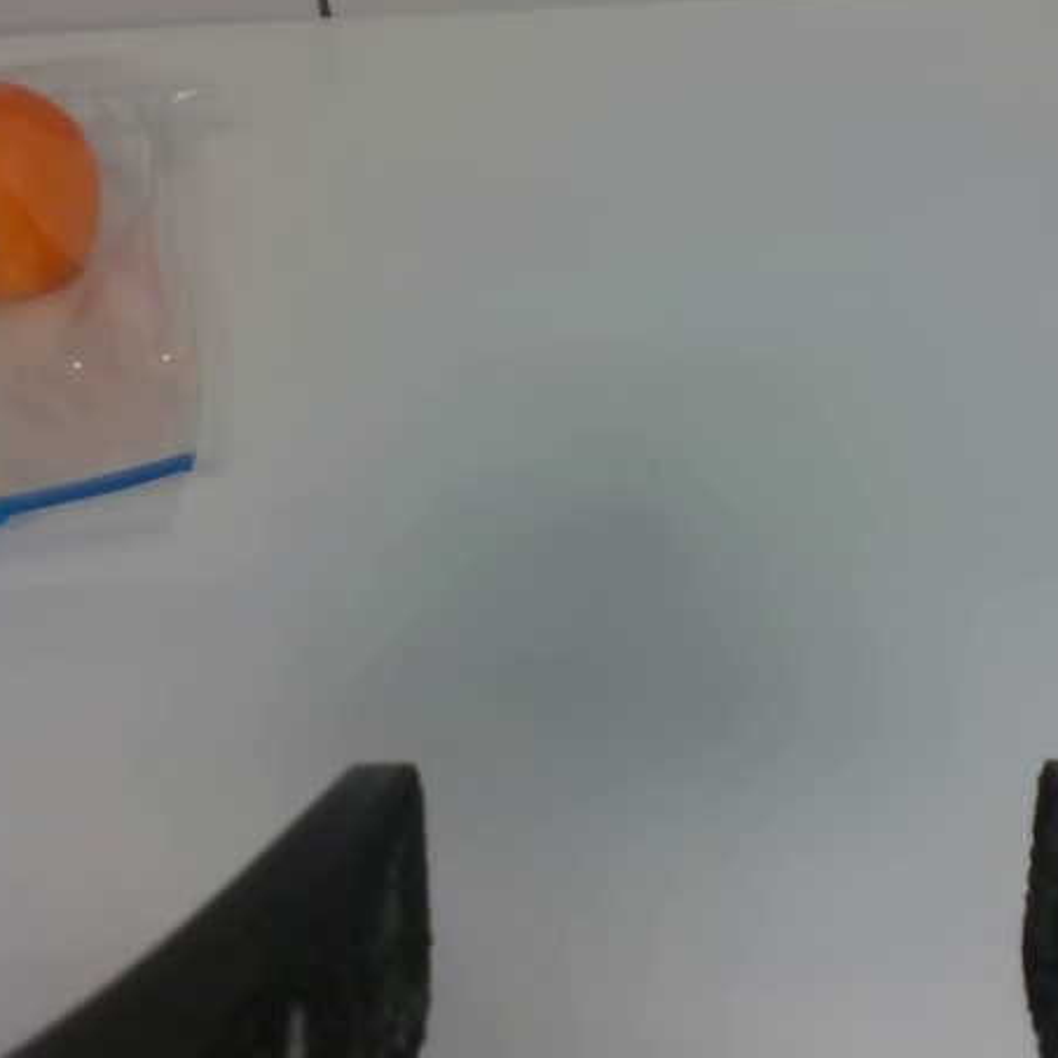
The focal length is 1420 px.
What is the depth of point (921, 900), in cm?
37.3
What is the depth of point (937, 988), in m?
0.359
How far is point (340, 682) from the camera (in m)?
0.417
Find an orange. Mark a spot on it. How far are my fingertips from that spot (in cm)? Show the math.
Where the fingertips would meet: at (718, 853), depth ≈ 12.0 cm
Orange: at (10, 188), depth ≈ 49.7 cm
Forward = object depth − fingertip depth = 49.7 − 12.0 = 37.7 cm
Right of the fingertips ≈ -23.6 cm
Down from the fingertips ≈ -13.7 cm
Total distance = √(forward² + right² + down²) = √(37.7² + (-23.6)² + (-13.7)²) = 46.5 cm
